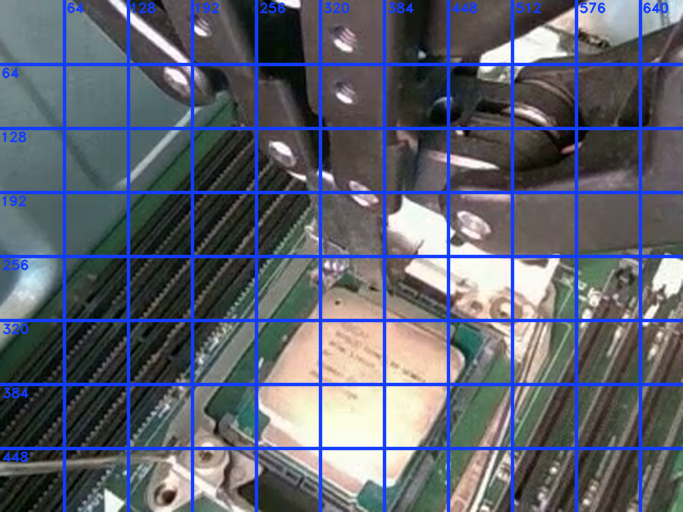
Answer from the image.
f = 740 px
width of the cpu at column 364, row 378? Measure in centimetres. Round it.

4cm

